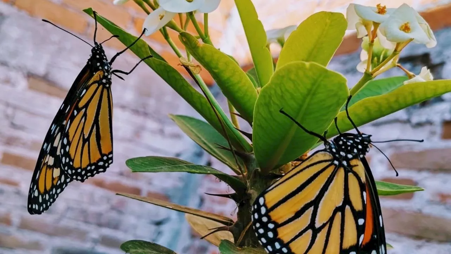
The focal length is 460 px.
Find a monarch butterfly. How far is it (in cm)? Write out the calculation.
Position in the image: (77, 129)
Endpoints: (39, 213), (117, 36)
Apparent span = √((117 − 39)² + (213 − 36)²) = 193 px
Physical span ≈ 6.5 cm
Depth = focal length × physical span ÷ apparent span = 460 × 6.5 ÷ 193 = 15.5 cm
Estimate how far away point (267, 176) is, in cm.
12.1
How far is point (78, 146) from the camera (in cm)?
15.6
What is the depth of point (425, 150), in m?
0.191
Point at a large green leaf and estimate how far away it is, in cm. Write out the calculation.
Position in the image: (172, 80)
Endpoints: (90, 8), (249, 149)
Apparent span = √((249 − 90)² + (149 − 8)²) = 213 px
Physical span ≈ 5.7 cm
Depth = focal length × physical span ÷ apparent span = 460 × 5.7 ÷ 213 = 12.3 cm
